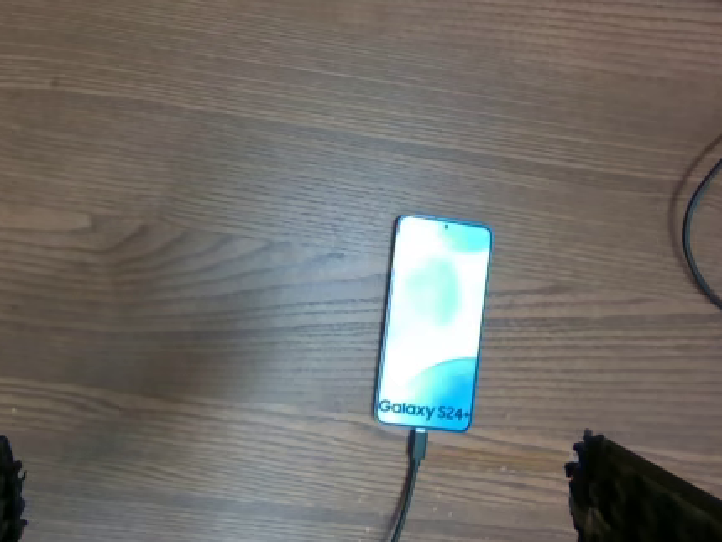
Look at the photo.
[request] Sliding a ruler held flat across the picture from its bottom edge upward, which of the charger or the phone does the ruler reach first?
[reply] The charger
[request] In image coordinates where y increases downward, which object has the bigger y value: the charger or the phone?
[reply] The charger
